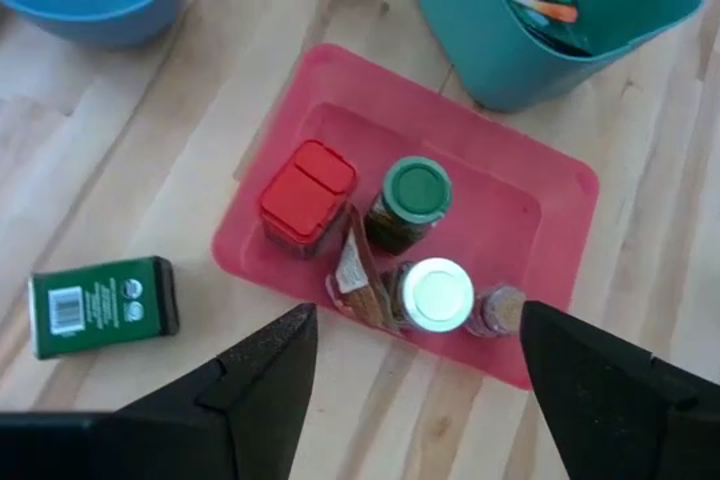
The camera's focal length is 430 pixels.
To hide the green tin at [100, 307], which half of the photo should you cover, the right or left?
1) left
2) right
-> 1)
If you cut the photo in half but wanted to keep the green tin at [100, 307], which half would you keep, right or left?
1) right
2) left
-> 2)
